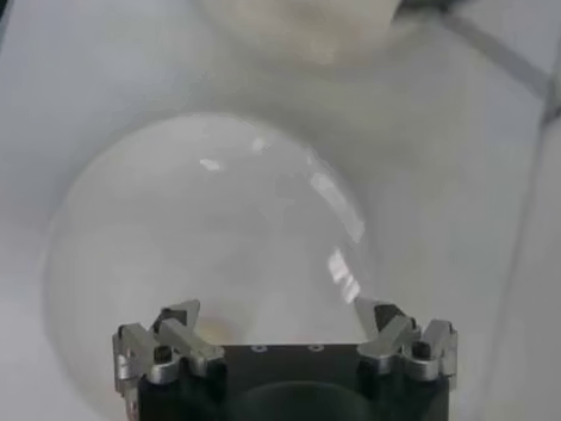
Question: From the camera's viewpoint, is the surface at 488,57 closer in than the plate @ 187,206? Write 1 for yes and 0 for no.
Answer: 0

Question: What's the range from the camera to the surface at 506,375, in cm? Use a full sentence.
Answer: The surface at 506,375 is at a depth of 48.0 centimeters.

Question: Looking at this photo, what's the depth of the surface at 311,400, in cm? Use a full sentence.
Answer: The z-distance from the camera to the surface at 311,400 is 13.1 centimeters.

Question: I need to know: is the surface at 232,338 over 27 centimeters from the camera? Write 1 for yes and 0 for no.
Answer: 1

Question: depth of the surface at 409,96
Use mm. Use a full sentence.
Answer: The surface at 409,96 sits 446 millimeters from the camera.

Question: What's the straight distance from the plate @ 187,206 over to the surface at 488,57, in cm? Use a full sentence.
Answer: As the crow flies, the plate @ 187,206 to the surface at 488,57 is 38.8 centimeters.

